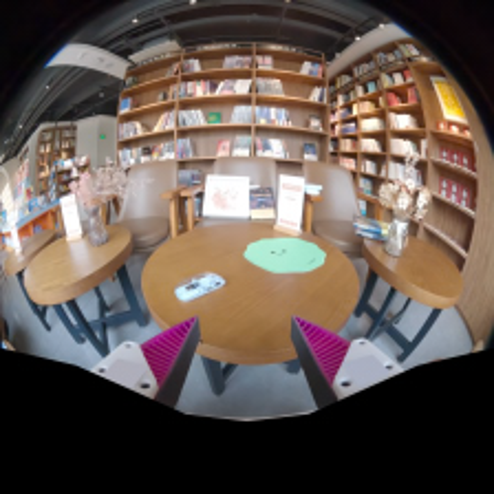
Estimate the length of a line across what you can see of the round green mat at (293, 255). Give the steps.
True span ≈ 24.5 cm
Opposite edges: (245, 255), (325, 255)
Apparent span = 325 - 245 = 80 px
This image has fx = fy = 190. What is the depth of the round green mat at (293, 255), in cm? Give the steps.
Depth = focal length * true span / apparent span = 190 * 24.5 / 80 = 58.2 cm
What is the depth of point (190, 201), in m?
1.066
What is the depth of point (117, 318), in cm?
76.4
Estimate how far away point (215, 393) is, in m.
0.563
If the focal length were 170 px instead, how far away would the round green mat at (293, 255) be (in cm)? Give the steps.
Depth = focal length * true span / apparent span = 170 * 24.5 / 80 = 52.1 cm
